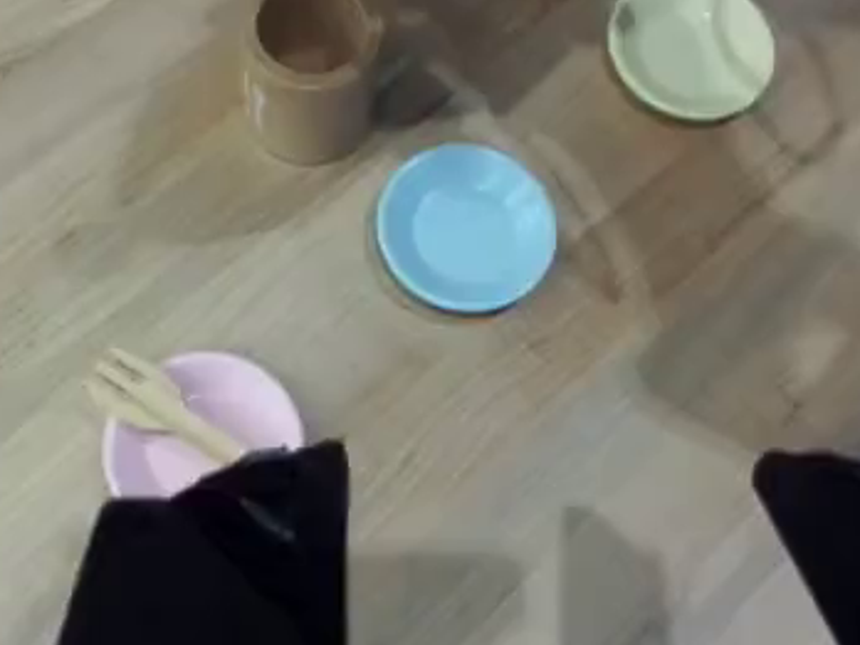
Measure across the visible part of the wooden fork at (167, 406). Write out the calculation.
Real size ≈ 6.0 cm
Edge pixels: (89, 372), (223, 431)
Apparent size = √((223 − 89)² + (431 − 372)²) = 146 px
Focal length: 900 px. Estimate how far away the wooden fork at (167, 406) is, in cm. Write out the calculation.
Distance = focal length × real size / apparent size = 900 × 6.0 / 146 = 37.0 cm
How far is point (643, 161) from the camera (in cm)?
41.8
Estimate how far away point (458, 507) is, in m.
0.371
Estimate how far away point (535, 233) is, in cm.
39.6
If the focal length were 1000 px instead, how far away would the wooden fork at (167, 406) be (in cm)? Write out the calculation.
Distance = focal length × real size / apparent size = 1000 × 6.0 / 146 = 41.1 cm
